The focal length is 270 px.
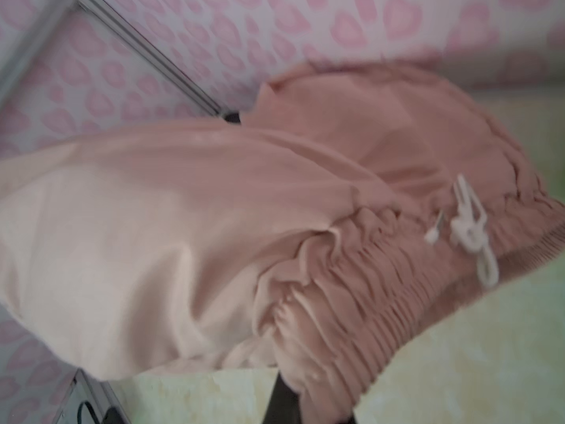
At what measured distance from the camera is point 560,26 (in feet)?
0.887

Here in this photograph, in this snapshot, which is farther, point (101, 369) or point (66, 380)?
point (66, 380)

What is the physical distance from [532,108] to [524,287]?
224 millimetres

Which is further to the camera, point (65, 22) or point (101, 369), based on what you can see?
point (65, 22)

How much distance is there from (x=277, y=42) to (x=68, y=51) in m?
0.490

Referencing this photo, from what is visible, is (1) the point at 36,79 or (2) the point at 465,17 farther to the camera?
(1) the point at 36,79

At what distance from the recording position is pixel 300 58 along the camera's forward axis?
512 mm

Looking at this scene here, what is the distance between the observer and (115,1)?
0.626 meters

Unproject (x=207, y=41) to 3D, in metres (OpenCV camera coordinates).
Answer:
(-0.163, -0.354, 0.600)

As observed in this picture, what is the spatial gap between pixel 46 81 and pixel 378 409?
85.5 cm

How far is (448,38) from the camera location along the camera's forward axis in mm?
345

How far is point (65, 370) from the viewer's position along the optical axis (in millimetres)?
754

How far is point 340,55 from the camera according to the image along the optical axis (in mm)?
460

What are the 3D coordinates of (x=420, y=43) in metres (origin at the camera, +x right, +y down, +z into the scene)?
(0.205, -0.233, 0.370)

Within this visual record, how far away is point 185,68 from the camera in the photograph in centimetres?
74.8

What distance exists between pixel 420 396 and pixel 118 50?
2.961 ft

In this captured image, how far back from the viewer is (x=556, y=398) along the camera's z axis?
0.232m

